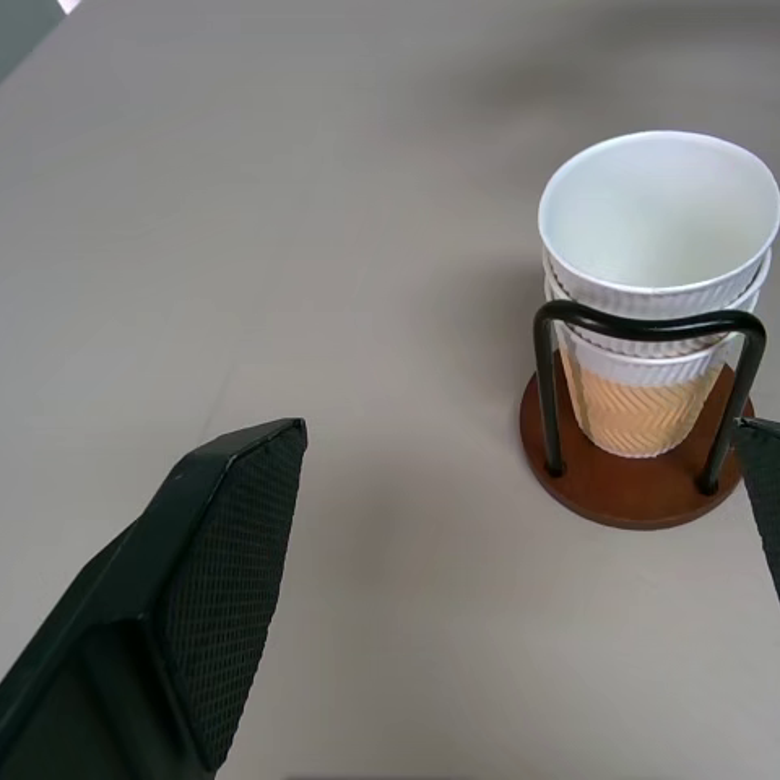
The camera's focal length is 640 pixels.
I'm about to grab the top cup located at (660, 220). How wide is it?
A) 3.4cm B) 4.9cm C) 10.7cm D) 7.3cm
D) 7.3cm

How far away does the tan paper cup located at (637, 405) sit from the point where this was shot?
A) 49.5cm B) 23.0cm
B) 23.0cm

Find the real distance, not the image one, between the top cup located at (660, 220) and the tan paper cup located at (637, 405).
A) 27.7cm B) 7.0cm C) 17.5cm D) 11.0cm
B) 7.0cm

